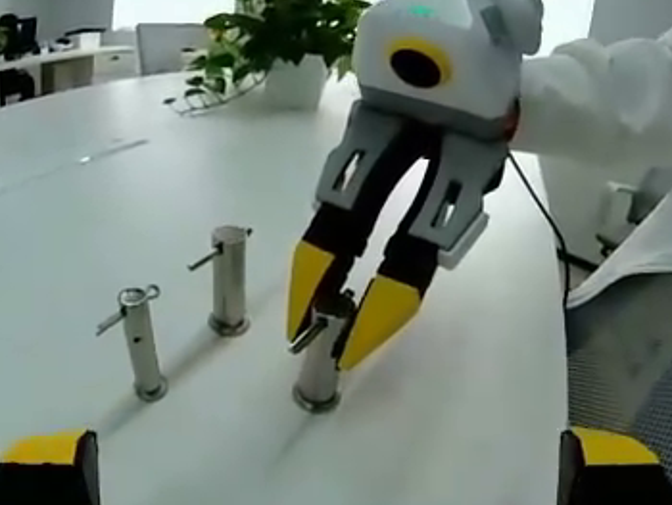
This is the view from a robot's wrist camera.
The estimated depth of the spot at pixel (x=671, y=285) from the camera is 9.5 in.
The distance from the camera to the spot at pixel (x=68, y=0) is 132.4 in.
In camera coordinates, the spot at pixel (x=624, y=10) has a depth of 61.4 in.
